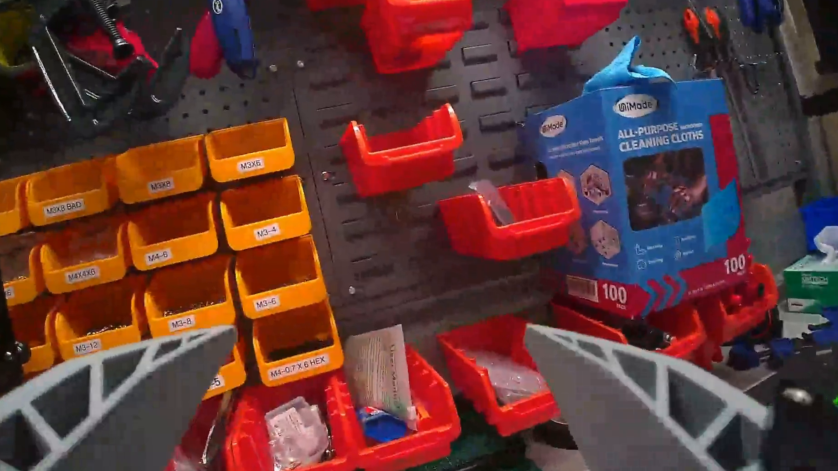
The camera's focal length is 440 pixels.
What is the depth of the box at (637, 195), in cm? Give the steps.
Physical size ≈ 23.3 cm
Opposite edges: (620, 86), (656, 310)
Size in pixels = √((656 - 620)² + (310 - 86)²) = 227 px
Depth = focal length × physical size / size in pixels = 440 × 23.3 / 227 = 45.2 cm
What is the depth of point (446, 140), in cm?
43.1
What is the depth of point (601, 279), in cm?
47.2
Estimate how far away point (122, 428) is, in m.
0.071
